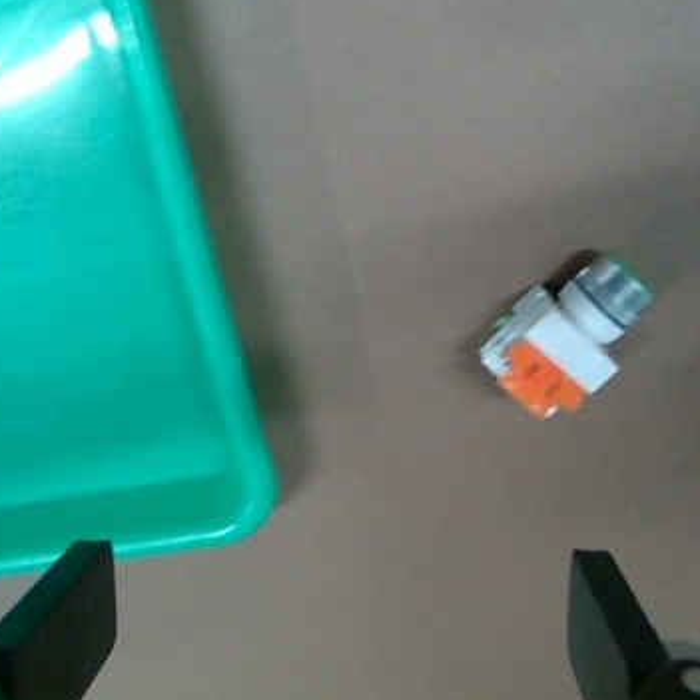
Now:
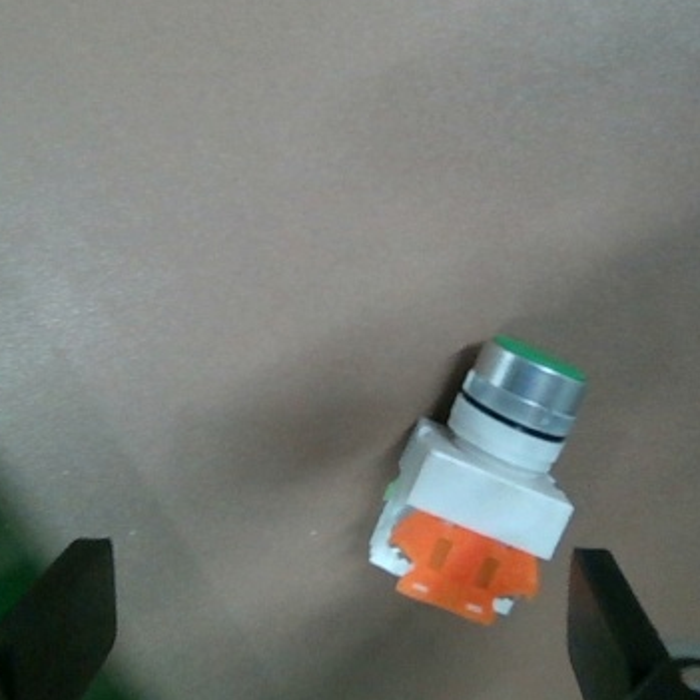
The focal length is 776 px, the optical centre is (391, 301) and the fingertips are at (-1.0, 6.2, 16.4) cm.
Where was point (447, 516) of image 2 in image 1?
[543, 351]
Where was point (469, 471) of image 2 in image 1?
[567, 330]
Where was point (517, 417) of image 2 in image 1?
[606, 307]
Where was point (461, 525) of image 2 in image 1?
[549, 359]
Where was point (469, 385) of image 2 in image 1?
[581, 277]
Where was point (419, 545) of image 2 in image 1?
[520, 362]
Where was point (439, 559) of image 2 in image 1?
[528, 374]
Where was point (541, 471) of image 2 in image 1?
[606, 343]
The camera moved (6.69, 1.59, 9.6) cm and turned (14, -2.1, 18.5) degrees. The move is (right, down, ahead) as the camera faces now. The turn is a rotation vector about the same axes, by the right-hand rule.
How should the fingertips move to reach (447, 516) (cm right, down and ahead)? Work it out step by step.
Match in image 1: (543, 351)
Lens distortion: small
With the camera's turn undone = (543, 351) rotated by (-14, 2.1, -18.5) degrees = (619, 487)
Parallax in x = 619 - 447 = 172 px
Pixels from centre = 619 - 391 = 228 px
Depth = (focal length * move right - pixels from centre * move ahead) / parallax = (776 * 6.69 - 228 * 9.6) / 172 = (5191.44 - 2188.8) / 172 = 3002.64 / 172 = 17.5 cm
Right of the camera = (x - centre x) * depth / focal length = (447 - 391) * 17.5 / 776 = 1.3 cm
Down from the camera = (y - centre y) * depth / focal length = (516 - 301) * 17.5 / 776 = 4.8 cm
Offset = (right, down, depth) - fingertips = (1.3, 4.8, 17.5) - (-1.0, 6.2, 16.4) = (2.3, -1.4, 1.1) cm
Between the fingers? maybe
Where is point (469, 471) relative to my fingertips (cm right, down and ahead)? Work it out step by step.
Match in image 1: (567, 330)
Lens distortion: small
With the camera's turn undone = (567, 330) rotated by (-14, 2.1, -18.5) degrees = (634, 458)
Parallax in x = 634 - 469 = 165 px
Pixels from centre = 634 - 391 = 243 px
Depth = (focal length * move right - pixels from centre * move ahead) / parallax = (776 * 6.69 - 243 * 9.6) / 165 = (5191.44 - 2332.8) / 165 = 2858.64 / 165 = 17.3 cm
Right of the camera = (x - centre x) * depth / focal length = (469 - 391) * 17.3 / 776 = 1.7 cm
Down from the camera = (y - centre y) * depth / focal length = (471 - 301) * 17.3 / 776 = 3.8 cm
Offset = (right, down, depth) - fingertips = (1.7, 3.8, 17.3) - (-1.0, 6.2, 16.4) = (2.7, -2.4, 0.9) cm
Between the fingers? no
